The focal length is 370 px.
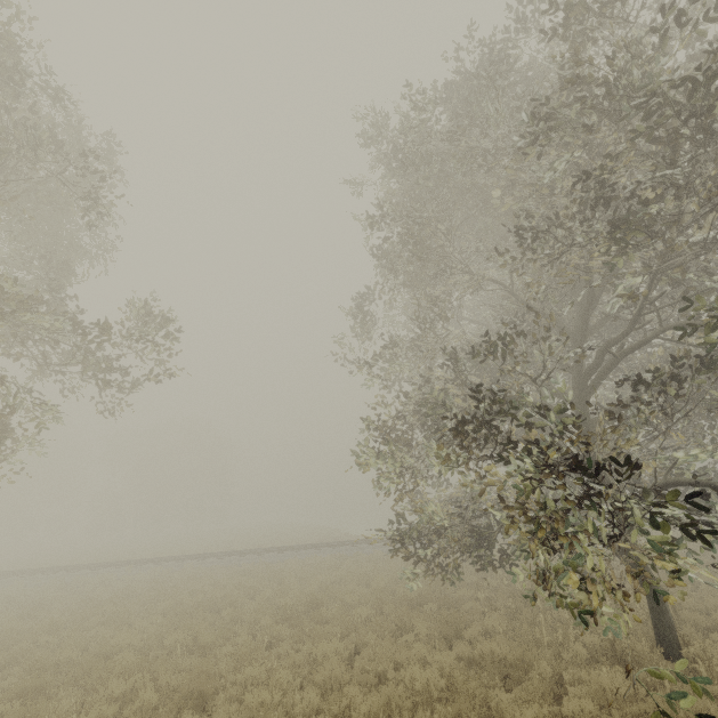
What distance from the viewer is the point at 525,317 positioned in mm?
11458

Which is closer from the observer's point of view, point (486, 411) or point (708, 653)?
point (486, 411)

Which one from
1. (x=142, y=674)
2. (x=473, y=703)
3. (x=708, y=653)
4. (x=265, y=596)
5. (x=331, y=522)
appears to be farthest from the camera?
(x=331, y=522)

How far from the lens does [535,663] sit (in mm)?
7145

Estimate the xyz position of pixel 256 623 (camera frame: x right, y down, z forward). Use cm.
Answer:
(-321, 827, 1136)

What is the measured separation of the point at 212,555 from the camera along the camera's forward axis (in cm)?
2343

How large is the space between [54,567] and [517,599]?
28.0 meters

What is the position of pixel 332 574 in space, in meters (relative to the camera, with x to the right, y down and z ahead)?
(-1.23, 10.17, 17.17)

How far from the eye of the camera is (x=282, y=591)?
14.0 metres

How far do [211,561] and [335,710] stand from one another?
19.9 metres

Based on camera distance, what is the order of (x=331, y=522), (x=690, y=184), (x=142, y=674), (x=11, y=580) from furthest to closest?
(x=331, y=522), (x=11, y=580), (x=142, y=674), (x=690, y=184)

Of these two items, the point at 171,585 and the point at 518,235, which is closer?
the point at 518,235

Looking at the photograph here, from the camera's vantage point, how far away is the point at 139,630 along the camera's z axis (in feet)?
36.9

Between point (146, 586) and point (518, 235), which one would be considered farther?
point (146, 586)

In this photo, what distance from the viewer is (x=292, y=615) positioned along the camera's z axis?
11398 millimetres

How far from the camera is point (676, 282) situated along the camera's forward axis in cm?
703

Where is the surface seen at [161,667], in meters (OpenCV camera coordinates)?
(-4.24, 6.61, 7.80)

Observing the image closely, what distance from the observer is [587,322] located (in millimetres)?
9027

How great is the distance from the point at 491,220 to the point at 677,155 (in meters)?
5.96
